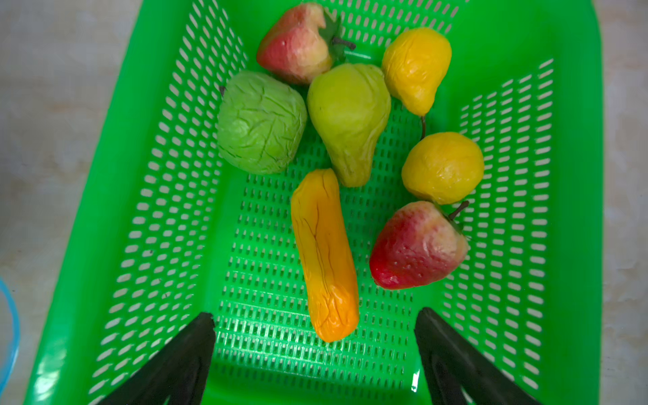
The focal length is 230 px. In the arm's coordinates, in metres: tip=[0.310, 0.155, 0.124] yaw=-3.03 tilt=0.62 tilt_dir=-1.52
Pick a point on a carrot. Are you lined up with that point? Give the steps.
Carrot: pixel (324, 252)
Going straight down, the gripper lands at: (308, 281)
Offset right in the image ≈ 0.012 m
Offset up in the image ≈ 0.021 m
Image right, in the arm's axes = (cos(yaw), sin(yaw)) = (cos(-3.03), sin(-3.03)) = (-0.994, -0.111)
Image up, in the arm's axes = (-sin(yaw), cos(yaw)) = (0.111, -0.994)
Move = offset right * image right + offset up * image up = 0.012 * (-0.994, -0.111) + 0.021 * (0.111, -0.994) = (-0.010, -0.022) m
New position = tip + move = (0.310, 0.155) + (-0.010, -0.022) = (0.300, 0.133) m
Length of the move = sqrt((-0.010)^2 + (-0.022)^2) = 0.024 m
Lined up (within 0.02 m)? 0.024 >= 0.02, so no
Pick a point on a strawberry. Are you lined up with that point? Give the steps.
Strawberry: pixel (417, 245)
Going straight down, the gripper lands at: (308, 281)
Offset right in the image ≈ 0.078 m
Offset up in the image ≈ 0.025 m
Image right, in the arm's axes = (cos(yaw), sin(yaw)) = (cos(-3.03), sin(-3.03)) = (-0.994, -0.111)
Image up, in the arm's axes = (-sin(yaw), cos(yaw)) = (0.111, -0.994)
Move = offset right * image right + offset up * image up = 0.078 * (-0.994, -0.111) + 0.025 * (0.111, -0.994) = (-0.075, -0.034) m
New position = tip + move = (0.310, 0.155) + (-0.075, -0.034) = (0.235, 0.121) m
Length of the move = sqrt((-0.075)^2 + (-0.034)^2) = 0.082 m
Lined up (within 0.02 m)? 0.082 >= 0.02, so no
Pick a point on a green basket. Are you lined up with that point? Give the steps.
Green basket: pixel (140, 210)
Going straight down, the gripper lands at: (308, 281)
Offset right in the image ≈ -0.092 m
Offset up in the image ≈ 0.046 m
Image right, in the arm's axes = (cos(yaw), sin(yaw)) = (cos(-3.03), sin(-3.03)) = (-0.994, -0.111)
Image up, in the arm's axes = (-sin(yaw), cos(yaw)) = (0.111, -0.994)
Move = offset right * image right + offset up * image up = -0.092 * (-0.994, -0.111) + 0.046 * (0.111, -0.994) = (0.097, -0.036) m
New position = tip + move = (0.310, 0.155) + (0.097, -0.036) = (0.407, 0.119) m
Length of the move = sqrt(0.097^2 + (-0.036)^2) = 0.103 m
Lined up (within 0.02 m)? 0.103 >= 0.02, so no
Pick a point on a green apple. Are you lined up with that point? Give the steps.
Green apple: pixel (261, 122)
Going straight down, the gripper lands at: (308, 281)
Offset right in the image ≈ -0.031 m
Offset up in the image ≈ 0.098 m
Image right, in the arm's axes = (cos(yaw), sin(yaw)) = (cos(-3.03), sin(-3.03)) = (-0.994, -0.111)
Image up, in the arm's axes = (-sin(yaw), cos(yaw)) = (0.111, -0.994)
Move = offset right * image right + offset up * image up = -0.031 * (-0.994, -0.111) + 0.098 * (0.111, -0.994) = (0.042, -0.094) m
New position = tip + move = (0.310, 0.155) + (0.042, -0.094) = (0.352, 0.061) m
Length of the move = sqrt(0.042^2 + (-0.094)^2) = 0.103 m
Lined up (within 0.02 m)? 0.103 >= 0.02, so no
